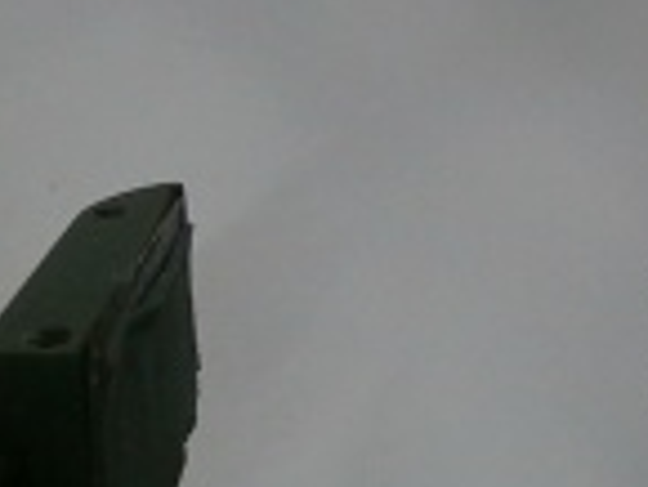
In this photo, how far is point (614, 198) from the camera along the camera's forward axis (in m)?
0.236

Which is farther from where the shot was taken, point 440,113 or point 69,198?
point 440,113

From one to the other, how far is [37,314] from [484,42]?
19.3 centimetres

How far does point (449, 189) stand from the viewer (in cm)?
22.6

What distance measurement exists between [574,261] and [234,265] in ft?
0.260

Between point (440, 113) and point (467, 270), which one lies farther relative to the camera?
point (440, 113)

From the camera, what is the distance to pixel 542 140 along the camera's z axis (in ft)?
0.787

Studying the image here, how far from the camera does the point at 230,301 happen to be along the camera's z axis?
200 mm

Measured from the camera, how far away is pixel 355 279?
0.209 m

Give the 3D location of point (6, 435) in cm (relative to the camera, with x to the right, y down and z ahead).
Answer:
(-2.4, 1.5, 7.6)

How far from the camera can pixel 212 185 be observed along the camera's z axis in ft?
0.699

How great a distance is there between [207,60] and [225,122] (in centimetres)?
1.8

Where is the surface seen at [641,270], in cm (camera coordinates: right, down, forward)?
(7.5, 0.6, 22.7)

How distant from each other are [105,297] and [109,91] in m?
0.145

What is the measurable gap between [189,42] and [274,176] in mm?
41

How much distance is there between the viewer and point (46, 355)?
7.4 cm

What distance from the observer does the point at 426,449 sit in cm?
19.3

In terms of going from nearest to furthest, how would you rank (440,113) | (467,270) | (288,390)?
(288,390)
(467,270)
(440,113)

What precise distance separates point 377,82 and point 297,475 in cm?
10.0

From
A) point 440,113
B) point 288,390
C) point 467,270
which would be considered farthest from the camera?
point 440,113

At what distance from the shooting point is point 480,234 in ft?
0.727

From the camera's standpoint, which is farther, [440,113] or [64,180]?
[440,113]

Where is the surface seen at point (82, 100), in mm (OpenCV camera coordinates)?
(-53, -31, 217)
